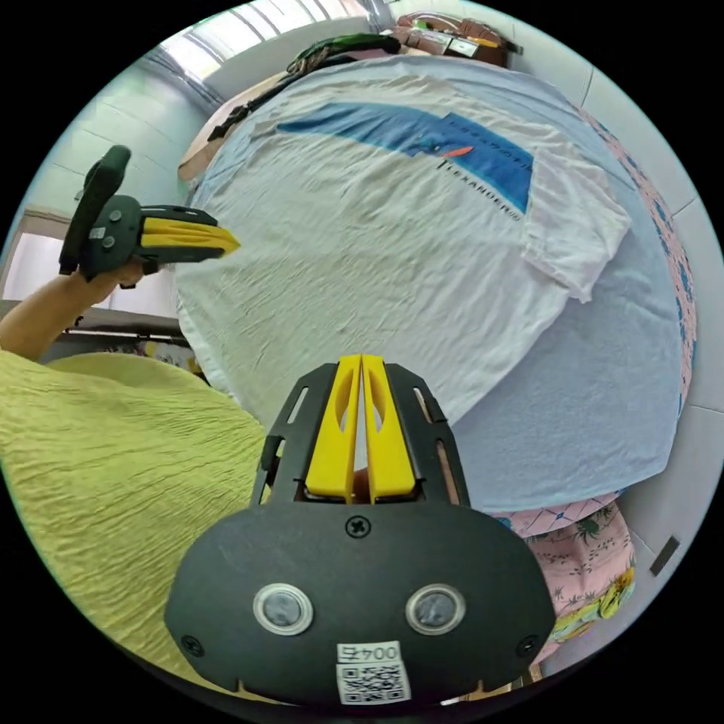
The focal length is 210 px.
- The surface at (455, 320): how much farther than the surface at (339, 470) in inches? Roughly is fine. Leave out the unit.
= 5
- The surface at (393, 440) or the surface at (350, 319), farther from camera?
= surface at (350, 319)
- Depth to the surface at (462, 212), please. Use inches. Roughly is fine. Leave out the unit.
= 7
